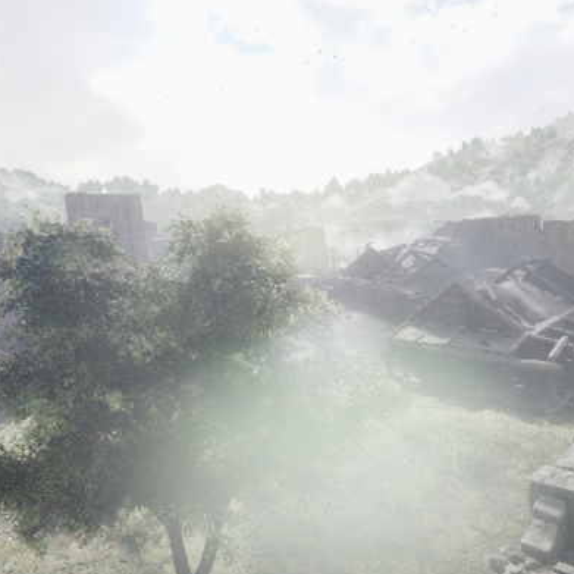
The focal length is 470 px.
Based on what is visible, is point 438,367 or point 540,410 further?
point 438,367

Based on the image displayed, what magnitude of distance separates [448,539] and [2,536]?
44.3ft

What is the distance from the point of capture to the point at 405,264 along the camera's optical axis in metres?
64.8

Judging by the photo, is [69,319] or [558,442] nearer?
[69,319]

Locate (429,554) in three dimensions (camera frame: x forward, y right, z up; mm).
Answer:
(13779, 4344, -8080)

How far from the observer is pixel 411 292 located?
43201 millimetres

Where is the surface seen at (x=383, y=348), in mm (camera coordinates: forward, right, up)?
(38734, 8274, -5243)

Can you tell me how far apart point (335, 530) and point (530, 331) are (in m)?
19.3

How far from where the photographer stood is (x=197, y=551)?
45.6ft

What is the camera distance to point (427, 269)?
45737 millimetres

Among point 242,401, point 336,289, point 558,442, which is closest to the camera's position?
point 242,401

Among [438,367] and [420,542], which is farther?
[438,367]

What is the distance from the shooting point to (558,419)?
23.2 meters

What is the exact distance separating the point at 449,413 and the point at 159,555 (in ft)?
52.6

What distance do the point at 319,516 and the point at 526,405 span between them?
1556cm

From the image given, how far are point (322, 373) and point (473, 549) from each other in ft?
29.6

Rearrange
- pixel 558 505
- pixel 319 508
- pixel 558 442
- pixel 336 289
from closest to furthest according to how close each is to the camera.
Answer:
pixel 558 505, pixel 319 508, pixel 558 442, pixel 336 289

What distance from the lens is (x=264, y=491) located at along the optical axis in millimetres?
16643

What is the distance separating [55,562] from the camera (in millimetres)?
13800

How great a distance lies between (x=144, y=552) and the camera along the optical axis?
46.3 ft

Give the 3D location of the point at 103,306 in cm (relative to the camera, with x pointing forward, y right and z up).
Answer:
(939, -350, -39)

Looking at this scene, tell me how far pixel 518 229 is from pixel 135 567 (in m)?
71.9

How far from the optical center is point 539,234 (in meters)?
71.6
